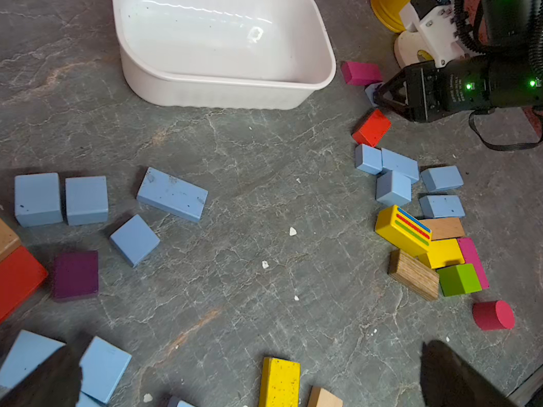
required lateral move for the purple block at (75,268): left
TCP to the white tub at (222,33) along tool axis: 40.4 centimeters
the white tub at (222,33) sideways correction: 3.6 centimeters left
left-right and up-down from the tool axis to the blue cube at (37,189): 16.4 centimeters left / 4.8 centimeters down
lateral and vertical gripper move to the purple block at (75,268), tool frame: 12.9 centimeters left / 9.1 centimeters down
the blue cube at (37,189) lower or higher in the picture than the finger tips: higher
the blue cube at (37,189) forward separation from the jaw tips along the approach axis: 16.7 centimeters
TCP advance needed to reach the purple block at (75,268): 13.3 centimeters
